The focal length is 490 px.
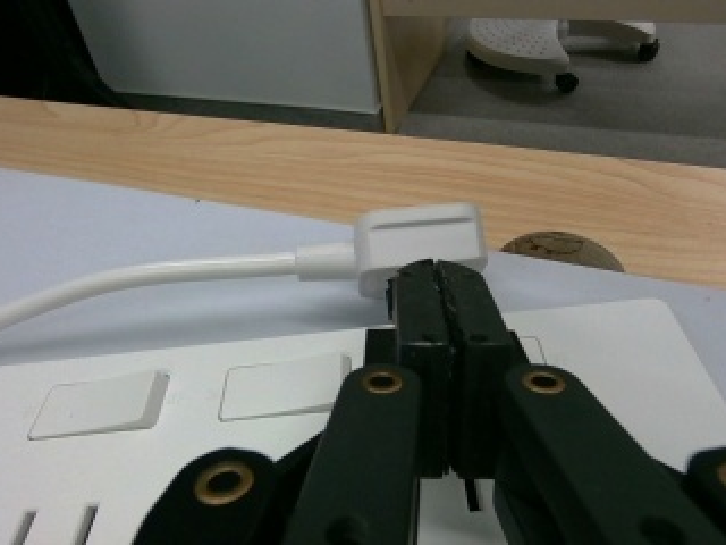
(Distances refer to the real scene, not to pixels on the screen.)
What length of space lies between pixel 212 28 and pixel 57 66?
0.394 meters

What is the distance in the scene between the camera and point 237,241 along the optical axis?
193mm

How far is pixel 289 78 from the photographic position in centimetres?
140.4

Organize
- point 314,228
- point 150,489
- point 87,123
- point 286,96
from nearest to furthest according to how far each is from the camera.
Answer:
point 150,489, point 314,228, point 87,123, point 286,96

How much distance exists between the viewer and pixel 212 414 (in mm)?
111

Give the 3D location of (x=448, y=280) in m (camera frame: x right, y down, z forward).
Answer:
(0.017, 0.002, 0.095)

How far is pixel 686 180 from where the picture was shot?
8.47 inches

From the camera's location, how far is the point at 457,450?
7.6cm

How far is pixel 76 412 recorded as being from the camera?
0.115 meters

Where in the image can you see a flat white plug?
(420, 244)

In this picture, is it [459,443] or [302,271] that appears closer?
[459,443]

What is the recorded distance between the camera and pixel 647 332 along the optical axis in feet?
0.360

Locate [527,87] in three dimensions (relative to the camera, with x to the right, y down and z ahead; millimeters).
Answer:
(529, -594, 1551)

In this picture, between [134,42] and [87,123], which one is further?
[134,42]

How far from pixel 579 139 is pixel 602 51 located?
1.926 ft

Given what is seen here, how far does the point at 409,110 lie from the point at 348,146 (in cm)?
135.1

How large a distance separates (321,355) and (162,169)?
209 mm

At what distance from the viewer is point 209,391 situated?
115mm
